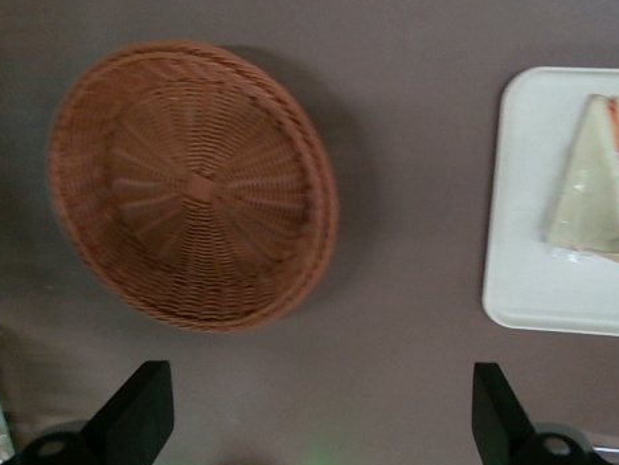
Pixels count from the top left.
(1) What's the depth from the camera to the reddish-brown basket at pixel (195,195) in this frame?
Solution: approx. 52.9cm
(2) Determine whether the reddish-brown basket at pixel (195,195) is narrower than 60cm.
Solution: yes
